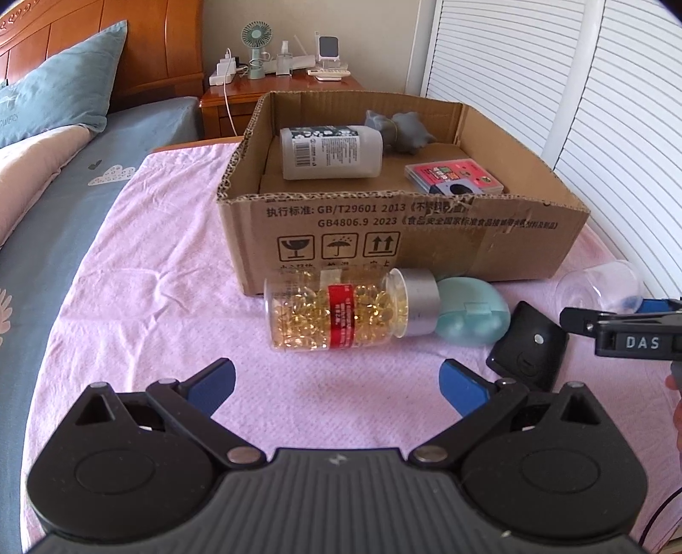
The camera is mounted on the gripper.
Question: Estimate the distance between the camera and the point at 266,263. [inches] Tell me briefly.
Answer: About 7.0 in.

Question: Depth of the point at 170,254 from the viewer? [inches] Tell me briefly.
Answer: Approximately 8.8 in.

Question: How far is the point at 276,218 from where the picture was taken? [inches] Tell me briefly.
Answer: Around 6.1 in.

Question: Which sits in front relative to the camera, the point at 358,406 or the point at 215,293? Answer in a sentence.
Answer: It's the point at 358,406.

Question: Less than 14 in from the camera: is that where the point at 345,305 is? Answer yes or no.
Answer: Yes.

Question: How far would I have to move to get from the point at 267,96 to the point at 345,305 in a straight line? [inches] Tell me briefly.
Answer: About 10.6 in apart.

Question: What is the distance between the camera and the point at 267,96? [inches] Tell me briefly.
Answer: 11.6 in from the camera.

